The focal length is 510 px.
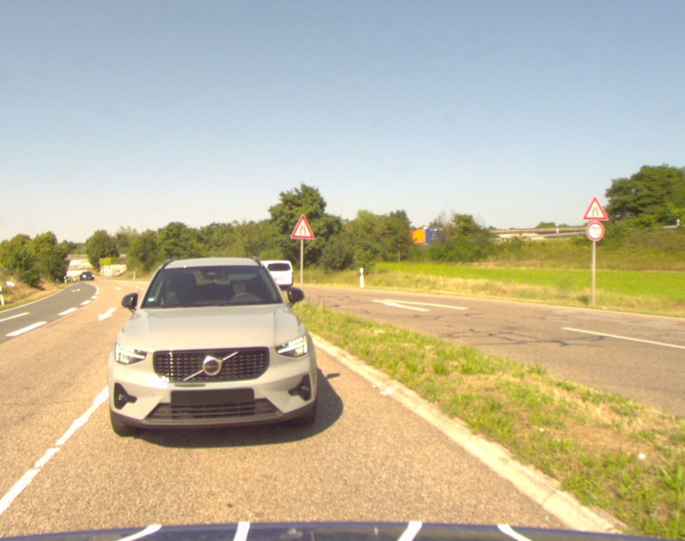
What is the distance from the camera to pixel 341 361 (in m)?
8.14

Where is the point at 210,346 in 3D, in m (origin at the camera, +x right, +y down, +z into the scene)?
(-1.10, 0.62, 3.99)

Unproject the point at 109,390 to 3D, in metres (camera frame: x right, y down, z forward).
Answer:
(-1.90, 0.97, 3.81)

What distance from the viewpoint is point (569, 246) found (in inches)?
2461

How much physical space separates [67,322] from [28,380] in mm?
9240

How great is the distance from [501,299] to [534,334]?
9.18 meters

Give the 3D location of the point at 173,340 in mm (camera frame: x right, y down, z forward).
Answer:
(-1495, 608, 4208)

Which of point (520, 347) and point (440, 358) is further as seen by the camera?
point (520, 347)

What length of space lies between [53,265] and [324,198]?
45894 millimetres

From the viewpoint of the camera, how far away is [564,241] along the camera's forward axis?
214 ft

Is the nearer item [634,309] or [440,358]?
[440,358]

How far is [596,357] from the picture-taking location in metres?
9.05

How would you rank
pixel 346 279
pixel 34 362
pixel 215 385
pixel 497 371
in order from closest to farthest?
pixel 215 385
pixel 497 371
pixel 34 362
pixel 346 279

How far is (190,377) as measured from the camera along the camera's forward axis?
11.7ft

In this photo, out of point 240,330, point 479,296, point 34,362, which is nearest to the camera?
point 240,330

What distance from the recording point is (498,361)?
8694 millimetres

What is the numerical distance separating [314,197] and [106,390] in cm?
4418

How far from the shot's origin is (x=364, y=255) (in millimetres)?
37583

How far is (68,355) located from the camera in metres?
9.12

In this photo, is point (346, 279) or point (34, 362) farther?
point (346, 279)

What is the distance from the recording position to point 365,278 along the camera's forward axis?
1450 inches

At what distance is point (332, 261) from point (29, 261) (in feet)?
97.0

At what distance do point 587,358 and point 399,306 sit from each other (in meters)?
9.77
